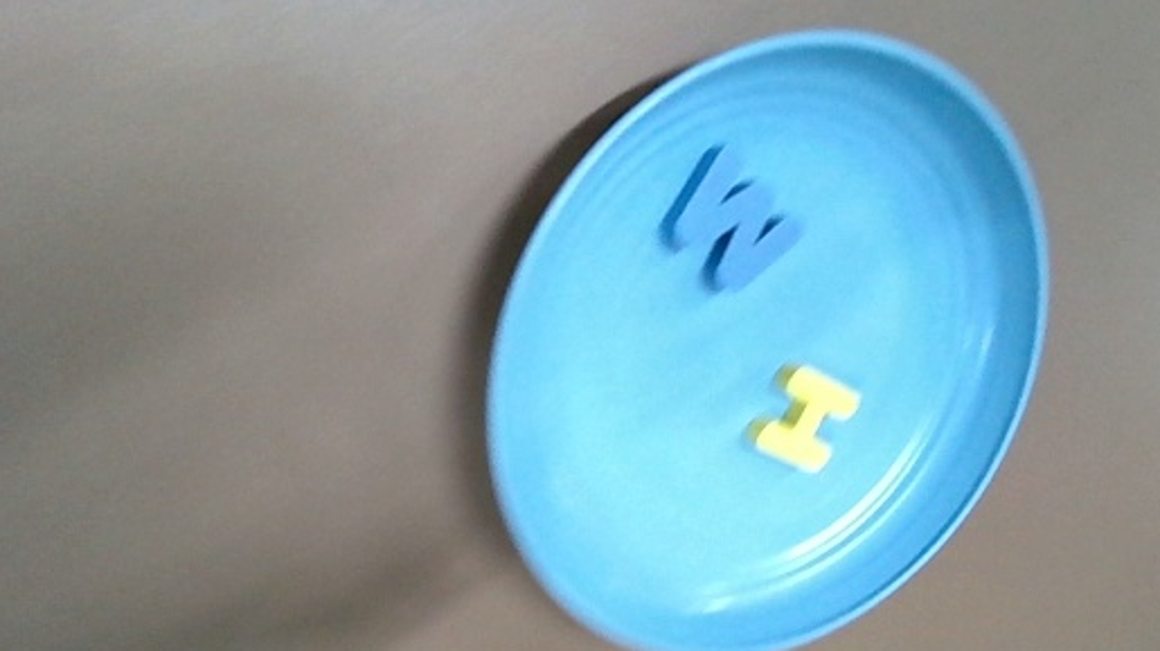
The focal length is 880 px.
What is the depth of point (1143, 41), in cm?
31.3
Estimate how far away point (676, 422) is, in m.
0.27
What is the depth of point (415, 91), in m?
0.21
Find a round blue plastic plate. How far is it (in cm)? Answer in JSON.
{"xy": [690, 544], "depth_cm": 28.8}
